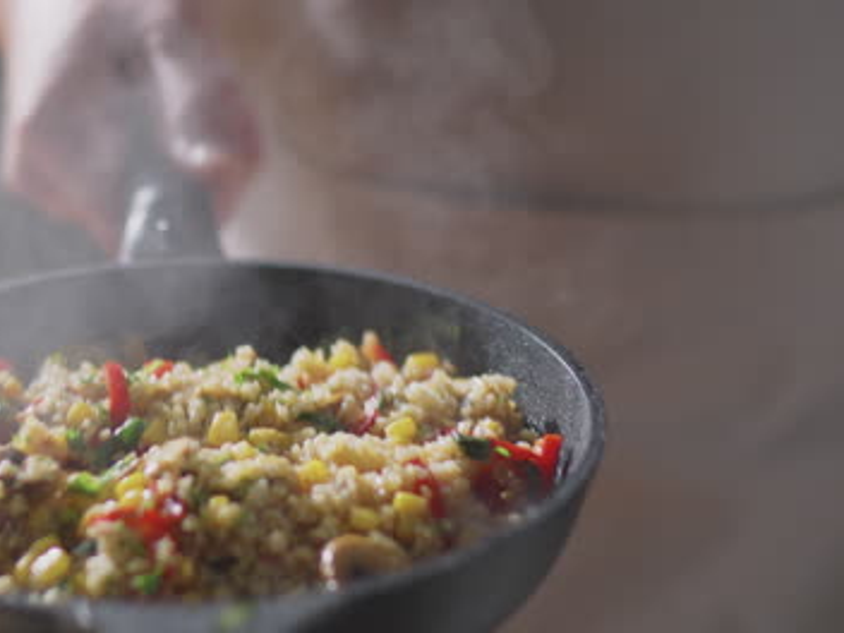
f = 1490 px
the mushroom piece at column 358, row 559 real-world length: 2.3 cm
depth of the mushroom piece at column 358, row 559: 40.8 cm
